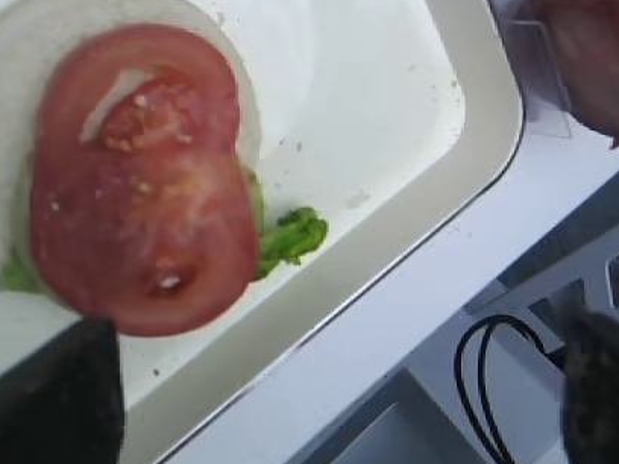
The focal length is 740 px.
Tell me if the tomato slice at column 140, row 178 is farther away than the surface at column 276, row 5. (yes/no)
no
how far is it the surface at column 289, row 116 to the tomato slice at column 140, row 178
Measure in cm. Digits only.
7
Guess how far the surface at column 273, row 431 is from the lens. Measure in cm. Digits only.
30
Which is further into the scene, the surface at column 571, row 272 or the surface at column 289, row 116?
surface at column 571, row 272
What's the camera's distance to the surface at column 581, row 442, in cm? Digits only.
11
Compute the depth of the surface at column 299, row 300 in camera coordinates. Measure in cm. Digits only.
28
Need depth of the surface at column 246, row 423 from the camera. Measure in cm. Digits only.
30
